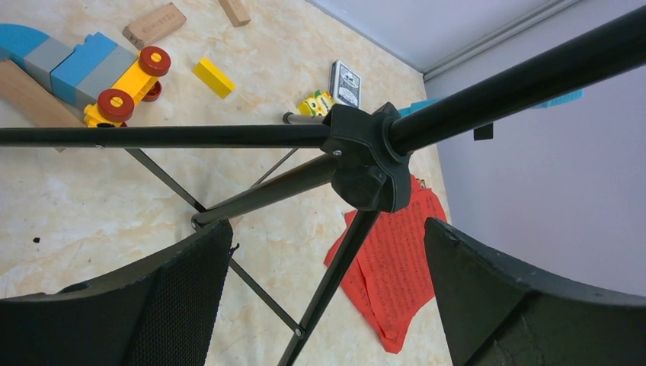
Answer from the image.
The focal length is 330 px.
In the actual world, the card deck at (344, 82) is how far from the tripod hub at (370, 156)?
463 millimetres
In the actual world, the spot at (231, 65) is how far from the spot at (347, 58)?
280 millimetres
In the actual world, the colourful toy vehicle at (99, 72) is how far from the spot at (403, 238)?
517 millimetres
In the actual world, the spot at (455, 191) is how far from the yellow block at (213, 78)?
665 millimetres
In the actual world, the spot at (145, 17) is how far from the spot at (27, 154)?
192 millimetres
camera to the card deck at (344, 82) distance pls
591 millimetres
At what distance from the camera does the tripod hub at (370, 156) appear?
160 millimetres
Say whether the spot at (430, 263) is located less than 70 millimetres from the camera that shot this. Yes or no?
No
